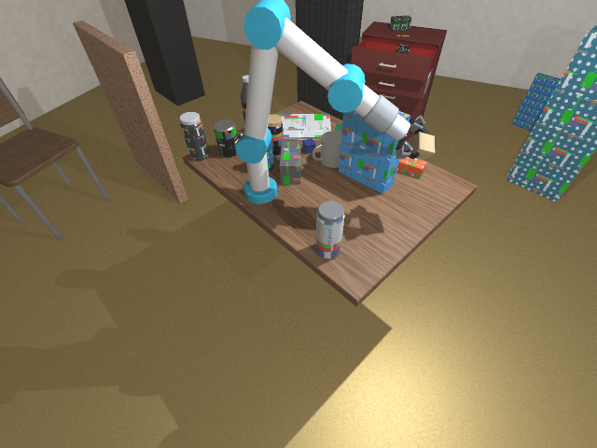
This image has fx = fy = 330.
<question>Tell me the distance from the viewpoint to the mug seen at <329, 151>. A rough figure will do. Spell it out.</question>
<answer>one hundred eight centimetres</answer>
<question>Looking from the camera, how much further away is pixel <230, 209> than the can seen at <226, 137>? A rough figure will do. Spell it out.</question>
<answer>one hundred nine centimetres</answer>
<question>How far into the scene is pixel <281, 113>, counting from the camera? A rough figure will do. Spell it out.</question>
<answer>one hundred thirty-seven centimetres</answer>
